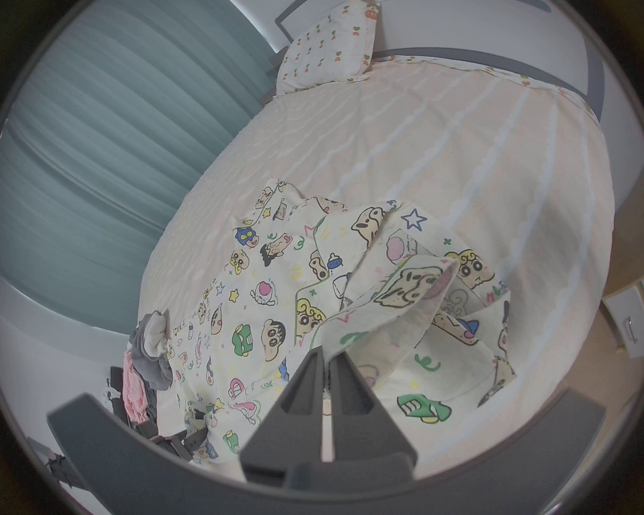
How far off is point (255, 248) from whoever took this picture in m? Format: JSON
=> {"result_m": 0.285}
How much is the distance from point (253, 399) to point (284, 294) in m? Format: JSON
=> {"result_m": 0.147}
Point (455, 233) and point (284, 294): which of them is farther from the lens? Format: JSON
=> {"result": "point (284, 294)"}
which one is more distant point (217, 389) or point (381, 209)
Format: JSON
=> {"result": "point (217, 389)"}
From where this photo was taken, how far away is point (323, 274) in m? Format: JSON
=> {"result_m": 0.207}
